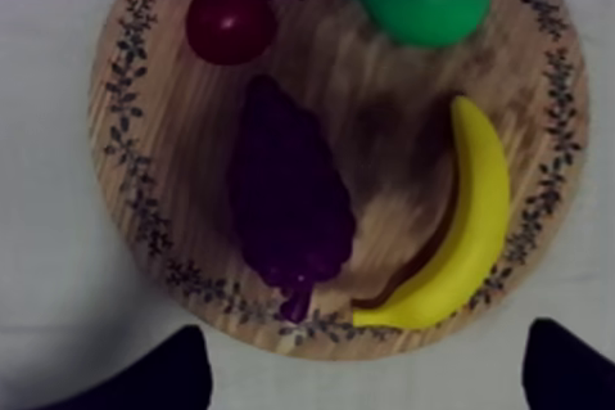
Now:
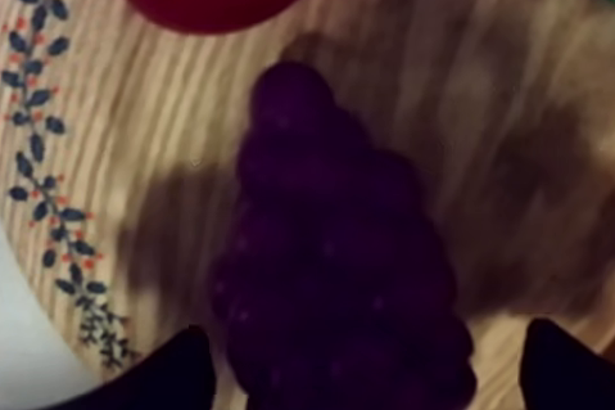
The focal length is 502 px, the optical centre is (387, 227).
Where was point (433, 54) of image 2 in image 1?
[321, 73]
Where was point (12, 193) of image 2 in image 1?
[105, 150]
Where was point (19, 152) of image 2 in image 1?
[113, 126]
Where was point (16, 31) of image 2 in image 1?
[116, 63]
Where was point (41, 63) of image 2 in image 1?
[130, 80]
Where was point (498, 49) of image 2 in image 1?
[351, 68]
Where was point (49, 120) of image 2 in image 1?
[133, 109]
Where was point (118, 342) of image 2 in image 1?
[161, 237]
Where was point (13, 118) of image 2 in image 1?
[111, 108]
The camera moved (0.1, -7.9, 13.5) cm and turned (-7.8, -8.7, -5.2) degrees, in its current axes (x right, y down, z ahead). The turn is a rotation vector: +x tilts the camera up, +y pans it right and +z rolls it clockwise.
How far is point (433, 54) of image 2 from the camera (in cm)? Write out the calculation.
Same point in image 1: (321, 73)
Lens distortion: too large to triangulate
Depth: about 12.1 cm
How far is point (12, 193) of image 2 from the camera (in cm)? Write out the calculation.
Same point in image 1: (105, 150)
Lens distortion: too large to triangulate
Depth: about 12.0 cm
